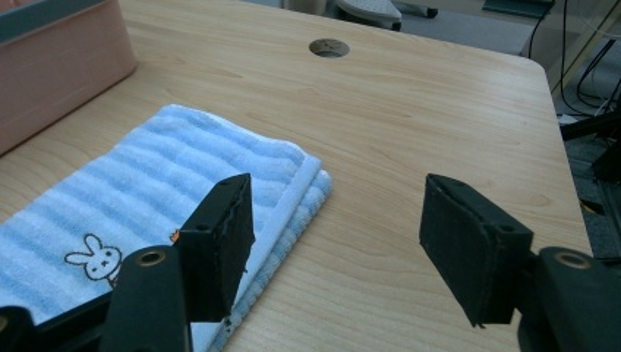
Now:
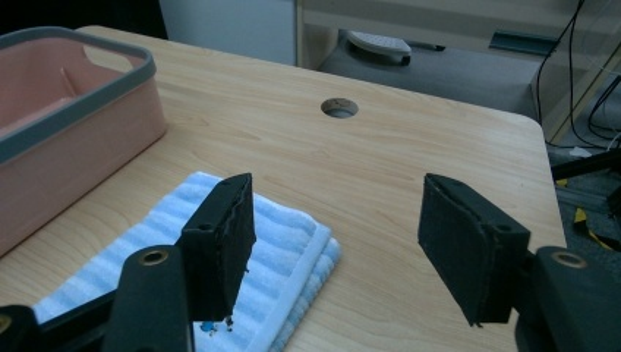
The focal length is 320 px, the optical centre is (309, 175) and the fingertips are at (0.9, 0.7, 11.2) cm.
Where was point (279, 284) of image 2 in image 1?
[262, 216]
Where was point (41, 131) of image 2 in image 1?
out of view
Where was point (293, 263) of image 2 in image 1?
[279, 193]
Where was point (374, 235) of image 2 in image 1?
[368, 170]
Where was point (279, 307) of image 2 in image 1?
[263, 237]
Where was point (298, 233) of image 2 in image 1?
[284, 163]
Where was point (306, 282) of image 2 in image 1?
[294, 213]
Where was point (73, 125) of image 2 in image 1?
[16, 40]
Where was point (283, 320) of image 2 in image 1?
[267, 252]
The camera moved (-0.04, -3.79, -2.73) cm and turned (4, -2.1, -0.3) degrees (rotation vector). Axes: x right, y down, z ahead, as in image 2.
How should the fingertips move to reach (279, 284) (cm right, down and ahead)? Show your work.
Match in image 1: (262, 216)
Lens distortion: small
Corrected for the turn = (262, 216) rotated by (-4, 2.1, 0.3) degrees = (273, 238)
Parallax in y = 238 - 284 = -46 px
Pixels from centre = 238 - 175 = 63 px
Depth = (focal length * move down - pixels from centre * move ahead) / parallax = (320 * (-3.79) - 63 * (-2.73)) / (-46) = (-1212.8 - (-171.99)) / (-46) = -1040.81 / (-46) = 22.6 cm
Right of the camera = (x - centre x) * depth / focal length = (279 - 309) * 22.6 / 320 = -2.1 cm
Down from the camera = (y - centre y) * depth / focal length = (284 - 175) * 22.6 / 320 = 7.7 cm
From the fingertips = (right, down, depth) - fingertips = (-2.1, 7.7, 22.6) - (0.9, 0.7, 11.2) = (-3.0, 7.0, 11.4) cm
Between the fingers? no
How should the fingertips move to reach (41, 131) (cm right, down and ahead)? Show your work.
Match in image 1: out of view, so can't triangulate
Estimated depth ≈ 24.0 cm
Right of the camera ≈ -20.4 cm
Down from the camera ≈ -3.4 cm
From the fingertips = (right, down, depth) - fingertips = (-20.4, -3.4, 24.0) - (0.9, 0.7, 11.2) = (-21.3, -4.1, 12.8) cm
Between the fingers? no
